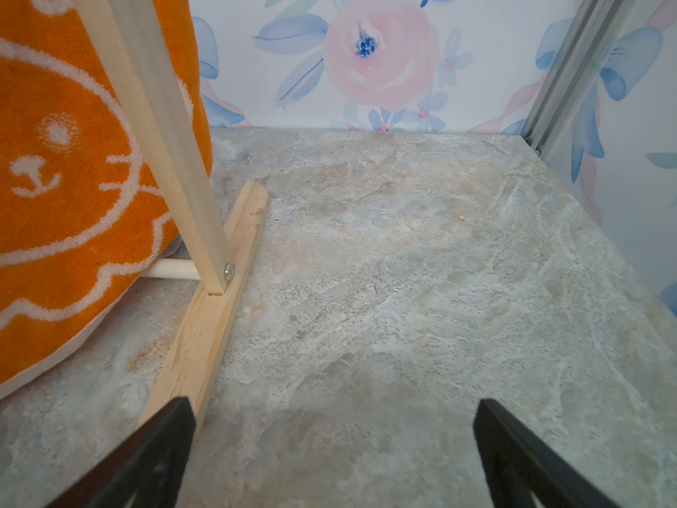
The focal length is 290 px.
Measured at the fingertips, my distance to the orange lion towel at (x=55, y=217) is 18.0 cm.
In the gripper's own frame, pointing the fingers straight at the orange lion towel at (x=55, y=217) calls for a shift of 15.6 cm left and 3.0 cm up.
